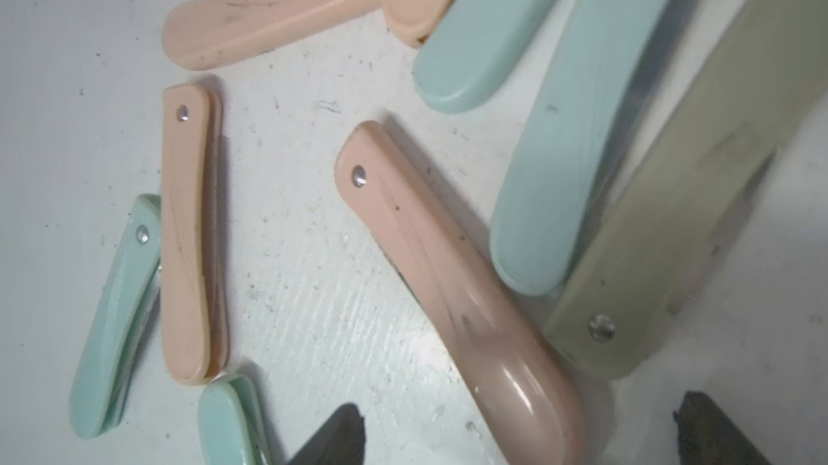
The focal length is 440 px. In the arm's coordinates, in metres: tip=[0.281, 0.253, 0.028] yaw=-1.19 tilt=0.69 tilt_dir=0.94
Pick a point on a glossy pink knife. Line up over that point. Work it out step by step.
Glossy pink knife: pixel (465, 310)
Where the gripper would land: (507, 413)
Gap right in the image ≈ -0.010 m
Gap up in the image ≈ 0.020 m
Image right, in the arm's axes = (cos(yaw), sin(yaw)) = (cos(-1.19), sin(-1.19)) = (0.372, -0.928)
Image up, in the arm's axes = (-sin(yaw), cos(yaw)) = (0.928, 0.372)
Move = gap right × image right + gap up × image up = -0.010 × (0.372, -0.928) + 0.020 × (0.928, 0.372) = (0.015, 0.017) m
Target = tip + move = (0.281, 0.253) + (0.015, 0.017) = (0.296, 0.270) m
Length of the move = √(0.015² + 0.017²) = 0.023 m
Already lined up (within 0.02 m)? 0.023 ≥ 0.02, so no
